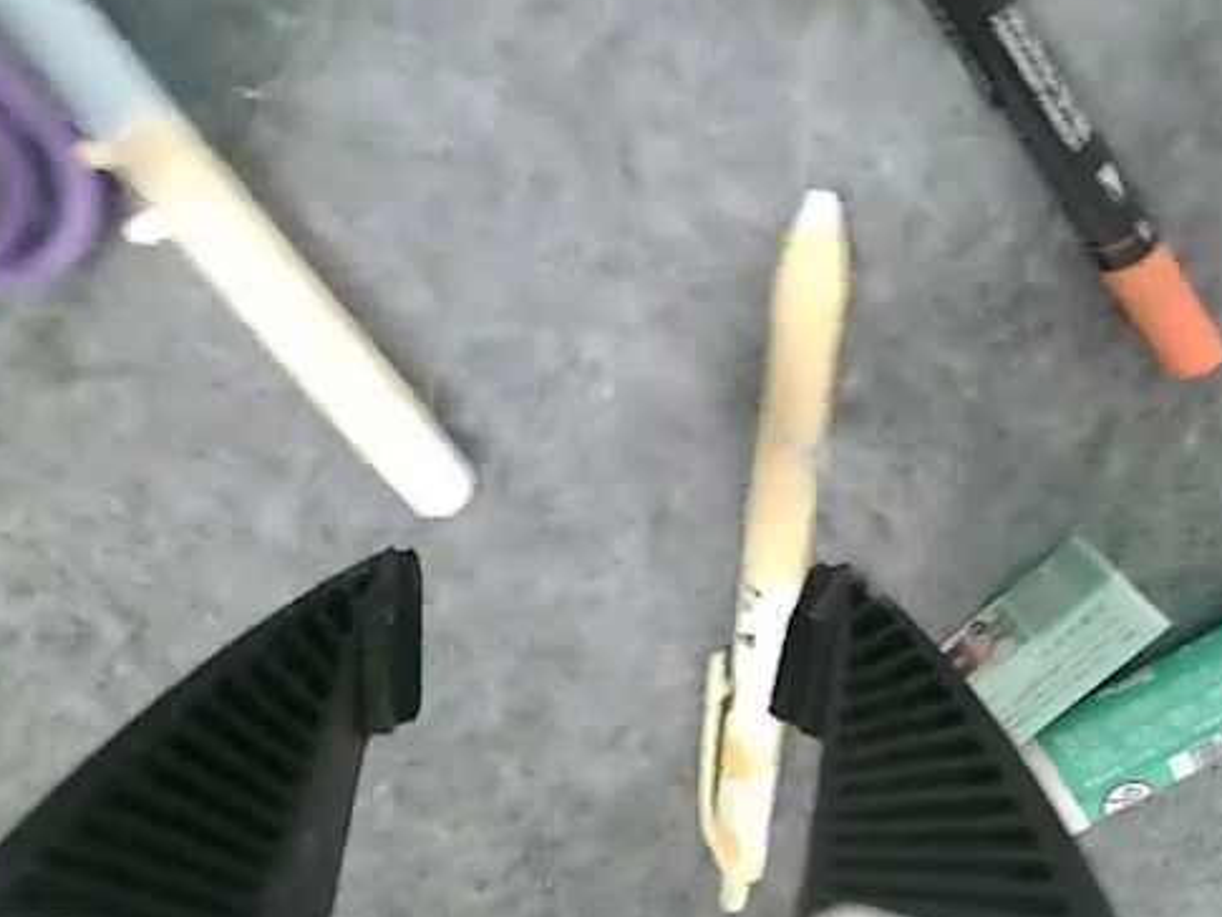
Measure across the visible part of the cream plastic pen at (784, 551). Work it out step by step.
Actual size ≈ 1.3 cm
Opposite edges: (742, 544), (814, 556)
Size in the image = √((814 - 742)² + (556 - 544)²) = 73 px
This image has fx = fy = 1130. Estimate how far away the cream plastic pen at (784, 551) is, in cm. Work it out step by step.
Depth = focal length × actual size / size in the image = 1130 × 1.3 / 73 = 20.1 cm
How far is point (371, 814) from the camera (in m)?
0.225
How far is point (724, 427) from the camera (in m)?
0.204
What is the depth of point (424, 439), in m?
0.192
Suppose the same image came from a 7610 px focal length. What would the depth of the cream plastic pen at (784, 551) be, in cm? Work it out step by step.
Depth = focal length × actual size / size in the image = 7610 × 1.3 / 73 = 135.5 cm
